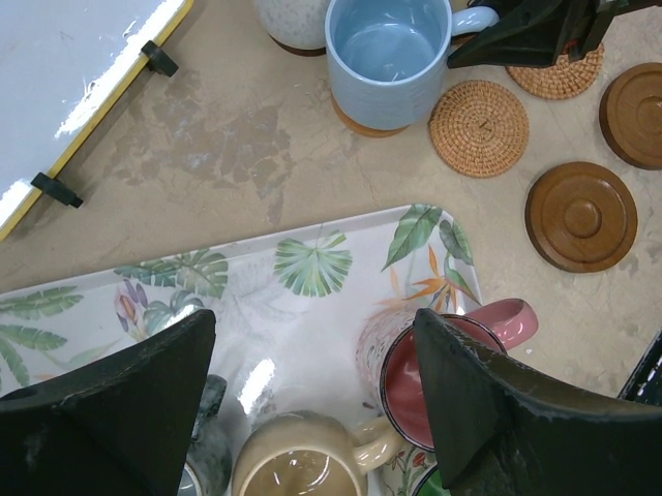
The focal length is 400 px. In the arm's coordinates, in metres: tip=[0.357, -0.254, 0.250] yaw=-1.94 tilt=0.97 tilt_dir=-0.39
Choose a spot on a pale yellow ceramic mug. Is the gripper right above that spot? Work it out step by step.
Pale yellow ceramic mug: pixel (308, 464)
Where the gripper would land: (317, 312)
Gap right in the picture ≈ -0.005 m
Gap up in the picture ≈ -0.125 m
Picture right, in the arm's axes = (cos(yaw), sin(yaw)) = (cos(-1.94), sin(-1.94)) = (-0.361, -0.933)
Picture up, in the arm's axes = (-sin(yaw), cos(yaw)) = (0.933, -0.361)
Move = gap right * picture right + gap up * picture up = -0.005 * (-0.361, -0.933) + (-0.125) * (0.933, -0.361) = (-0.115, 0.050) m
New position = tip + move = (0.357, -0.254) + (-0.115, 0.050) = (0.242, -0.204) m
Length of the move = sqrt((-0.115)^2 + 0.050^2) = 0.125 m
Lined up (within 0.02 m)? 0.125 >= 0.02, so no
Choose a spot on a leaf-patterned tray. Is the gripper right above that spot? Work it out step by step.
Leaf-patterned tray: pixel (293, 295)
Where the gripper would land: (317, 312)
Gap right in the picture ≈ -0.021 m
Gap up in the picture ≈ 0.015 m
Picture right, in the arm's axes = (cos(yaw), sin(yaw)) = (cos(-1.94), sin(-1.94)) = (-0.361, -0.933)
Picture up, in the arm's axes = (-sin(yaw), cos(yaw)) = (0.933, -0.361)
Move = gap right * picture right + gap up * picture up = -0.021 * (-0.361, -0.933) + 0.015 * (0.933, -0.361) = (0.022, 0.014) m
New position = tip + move = (0.357, -0.254) + (0.022, 0.014) = (0.379, -0.240) m
Length of the move = sqrt(0.022^2 + 0.014^2) = 0.026 m
Lined up (within 0.02 m)? 0.026 >= 0.02, so no
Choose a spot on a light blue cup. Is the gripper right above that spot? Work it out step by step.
Light blue cup: pixel (387, 45)
Where the gripper would land: (317, 312)
Gap right in the picture ≈ 0.061 m
Gap up in the picture ≈ 0.234 m
Picture right, in the arm's axes = (cos(yaw), sin(yaw)) = (cos(-1.94), sin(-1.94)) = (-0.361, -0.933)
Picture up, in the arm's axes = (-sin(yaw), cos(yaw)) = (0.933, -0.361)
Move = gap right * picture right + gap up * picture up = 0.061 * (-0.361, -0.933) + 0.234 * (0.933, -0.361) = (0.196, -0.141) m
New position = tip + move = (0.357, -0.254) + (0.196, -0.141) = (0.553, -0.395) m
Length of the move = sqrt(0.196^2 + (-0.141)^2) = 0.241 m
Lined up (within 0.02 m)? 0.241 >= 0.02, so no
